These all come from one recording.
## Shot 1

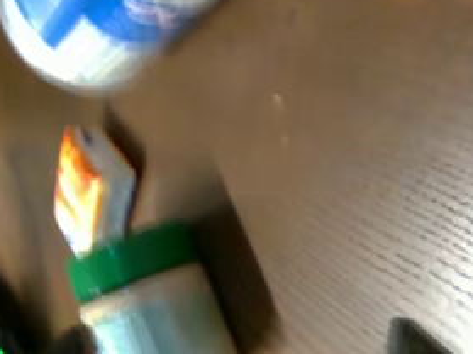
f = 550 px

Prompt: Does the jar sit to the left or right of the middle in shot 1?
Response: left

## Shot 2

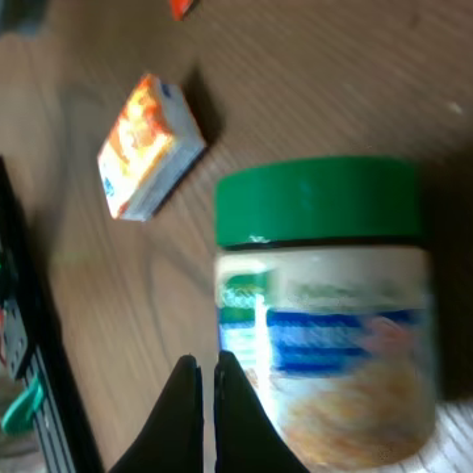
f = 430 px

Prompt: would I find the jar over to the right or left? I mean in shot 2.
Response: right

